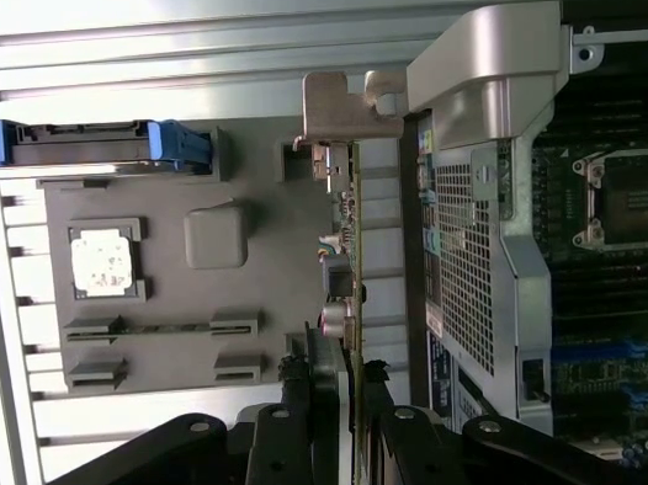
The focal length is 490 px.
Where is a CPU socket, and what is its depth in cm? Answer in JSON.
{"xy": [642, 190], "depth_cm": 36.4}
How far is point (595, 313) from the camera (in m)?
0.369
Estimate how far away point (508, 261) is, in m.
0.223
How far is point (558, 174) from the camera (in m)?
0.361
